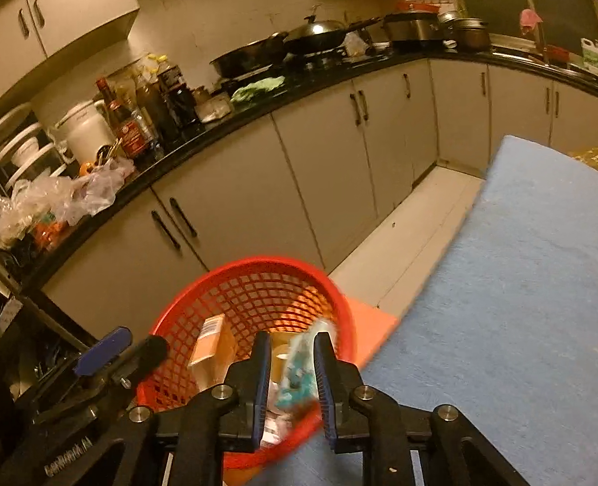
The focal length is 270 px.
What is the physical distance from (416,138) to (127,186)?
1360 mm

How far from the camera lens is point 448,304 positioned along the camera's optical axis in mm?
185

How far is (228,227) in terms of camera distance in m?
0.765

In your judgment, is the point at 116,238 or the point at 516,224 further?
the point at 116,238

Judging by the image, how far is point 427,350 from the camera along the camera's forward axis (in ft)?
0.539

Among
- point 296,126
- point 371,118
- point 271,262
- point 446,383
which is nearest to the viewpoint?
point 446,383

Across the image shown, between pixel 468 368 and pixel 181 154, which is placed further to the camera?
pixel 181 154

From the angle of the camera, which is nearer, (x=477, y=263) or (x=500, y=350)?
(x=500, y=350)

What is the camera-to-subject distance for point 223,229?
2.486 ft

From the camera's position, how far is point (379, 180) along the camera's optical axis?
1201 millimetres

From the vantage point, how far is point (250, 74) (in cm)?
88.4

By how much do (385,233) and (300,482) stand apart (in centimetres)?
127.5

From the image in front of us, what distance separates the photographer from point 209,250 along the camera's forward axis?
29.42 inches

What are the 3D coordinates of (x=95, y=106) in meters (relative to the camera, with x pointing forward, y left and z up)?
(0.597, 0.623, 0.450)

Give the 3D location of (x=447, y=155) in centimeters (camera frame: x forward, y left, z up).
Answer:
(151.2, -95.6, 58.0)

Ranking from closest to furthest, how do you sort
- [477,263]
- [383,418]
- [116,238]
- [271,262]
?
[383,418] < [477,263] < [271,262] < [116,238]

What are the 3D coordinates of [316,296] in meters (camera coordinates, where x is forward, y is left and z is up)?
(0.250, -0.016, -0.050)

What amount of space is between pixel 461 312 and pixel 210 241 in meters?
0.678

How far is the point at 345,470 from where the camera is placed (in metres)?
0.119

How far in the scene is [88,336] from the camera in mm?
560

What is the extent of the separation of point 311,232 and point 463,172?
1210mm

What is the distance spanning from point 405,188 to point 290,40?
3.151ft

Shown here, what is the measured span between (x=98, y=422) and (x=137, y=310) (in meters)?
0.678
